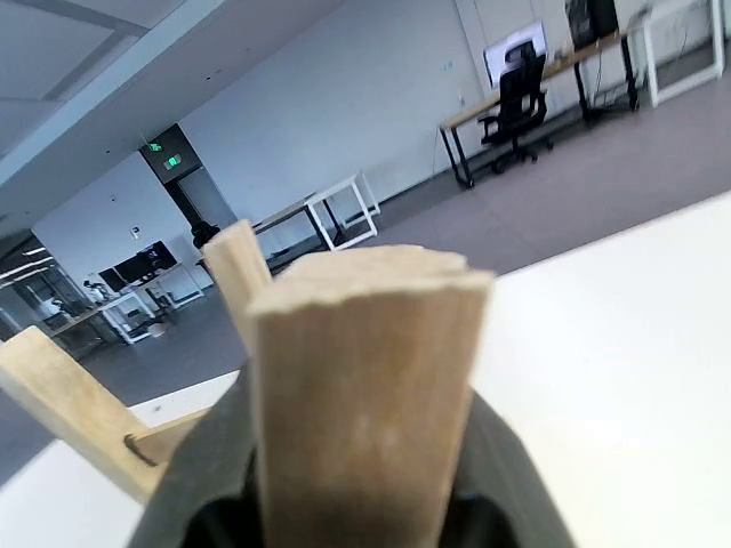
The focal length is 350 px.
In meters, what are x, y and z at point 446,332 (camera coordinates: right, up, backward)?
(0.012, -0.004, -0.049)

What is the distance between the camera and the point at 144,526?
5.1cm

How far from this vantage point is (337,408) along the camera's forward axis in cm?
5.2

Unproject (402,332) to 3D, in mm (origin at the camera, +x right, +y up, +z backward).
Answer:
(6, -4, -48)

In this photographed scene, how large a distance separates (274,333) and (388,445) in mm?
26

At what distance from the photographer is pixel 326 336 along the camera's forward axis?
47mm

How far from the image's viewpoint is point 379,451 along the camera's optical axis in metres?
0.06

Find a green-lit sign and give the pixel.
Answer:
(154, 146)

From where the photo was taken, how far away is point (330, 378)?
50 millimetres

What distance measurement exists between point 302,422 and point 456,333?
2.7 cm

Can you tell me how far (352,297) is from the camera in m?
0.05

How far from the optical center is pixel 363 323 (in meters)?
0.05

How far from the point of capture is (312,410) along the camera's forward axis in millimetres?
52

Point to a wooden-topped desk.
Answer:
[588, 51]
